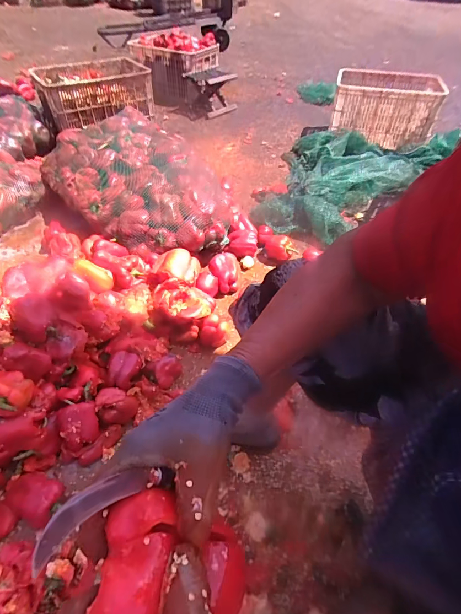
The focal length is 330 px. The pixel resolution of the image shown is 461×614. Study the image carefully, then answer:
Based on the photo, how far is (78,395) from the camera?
0.715m

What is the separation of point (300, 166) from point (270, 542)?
5.177ft

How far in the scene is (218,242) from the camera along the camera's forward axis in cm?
110.1

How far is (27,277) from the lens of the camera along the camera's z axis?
2.703 ft

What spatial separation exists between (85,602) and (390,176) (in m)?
1.731

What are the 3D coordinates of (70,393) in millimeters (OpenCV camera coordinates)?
(-343, 187, 717)

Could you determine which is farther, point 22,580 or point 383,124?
point 383,124

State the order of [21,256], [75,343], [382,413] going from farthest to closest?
[21,256] > [75,343] > [382,413]

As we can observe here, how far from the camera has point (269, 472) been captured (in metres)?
0.702

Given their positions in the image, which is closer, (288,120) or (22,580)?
(22,580)

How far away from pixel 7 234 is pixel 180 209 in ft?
2.294

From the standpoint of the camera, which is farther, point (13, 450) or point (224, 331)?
point (224, 331)

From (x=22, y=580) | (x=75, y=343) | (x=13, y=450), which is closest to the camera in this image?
(x=22, y=580)

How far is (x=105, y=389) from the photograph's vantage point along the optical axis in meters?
0.735

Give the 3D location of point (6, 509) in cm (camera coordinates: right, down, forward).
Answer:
(-42.7, 38.5, 63.6)

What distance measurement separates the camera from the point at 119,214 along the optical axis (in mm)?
1058

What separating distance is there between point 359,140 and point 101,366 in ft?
5.899

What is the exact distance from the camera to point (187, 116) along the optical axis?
2271 mm

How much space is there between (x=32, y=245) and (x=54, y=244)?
17.5cm

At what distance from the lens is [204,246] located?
108.0 centimetres

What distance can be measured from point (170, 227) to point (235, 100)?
1.920m

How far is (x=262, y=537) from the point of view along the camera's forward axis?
622 millimetres

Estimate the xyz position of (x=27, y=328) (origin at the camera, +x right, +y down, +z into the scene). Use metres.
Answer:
(-0.455, 0.048, 0.749)
